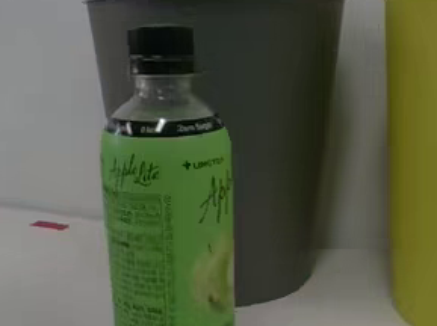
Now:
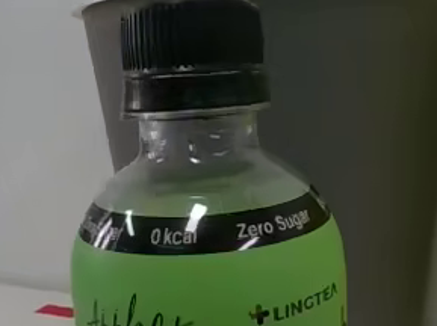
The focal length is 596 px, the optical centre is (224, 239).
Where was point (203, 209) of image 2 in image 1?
[164, 119]
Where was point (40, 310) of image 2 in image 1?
[34, 223]
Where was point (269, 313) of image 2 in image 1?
[191, 164]
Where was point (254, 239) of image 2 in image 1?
[186, 132]
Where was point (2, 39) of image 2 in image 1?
[7, 5]
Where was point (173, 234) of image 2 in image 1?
[150, 129]
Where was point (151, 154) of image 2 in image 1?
[141, 94]
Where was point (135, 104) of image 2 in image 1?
[135, 71]
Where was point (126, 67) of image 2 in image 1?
[131, 53]
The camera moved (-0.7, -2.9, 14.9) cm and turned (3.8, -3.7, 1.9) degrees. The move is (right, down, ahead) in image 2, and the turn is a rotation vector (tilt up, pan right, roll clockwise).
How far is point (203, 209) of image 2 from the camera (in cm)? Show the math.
Same point in image 1: (164, 119)
Lens distortion: small
With the camera's turn undone = (164, 119) rotated by (-3.8, 3.7, -1.9) degrees = (200, 161)
Parallax in y = 161 - 209 = -48 px
Pixels from centre = 161 - 239 = -78 px
Depth = (focal length · move down - pixels from centre · move ahead) / parallax = (596 · (-2.9) - (-78) · 14.9) / (-48) = (-1728.4 - (-1162.2)) / (-48) = -566.2 / (-48) = 11.8 cm
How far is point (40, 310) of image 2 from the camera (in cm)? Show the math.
Same point in image 1: (34, 223)
Lens distortion: small
With the camera's turn undone = (34, 223) rotated by (-3.8, 3.7, -1.9) degrees = (76, 268)
Parallax in y = 268 - 310 = -42 px
Pixels from centre = 268 - 239 = 29 px
Depth = (focal length · move down - pixels from centre · move ahead) / parallax = (596 · (-2.9) - 29 · 14.9) / (-42) = (-1728.4 - 432.1) / (-42) = -2160.5 / (-42) = 51.4 cm
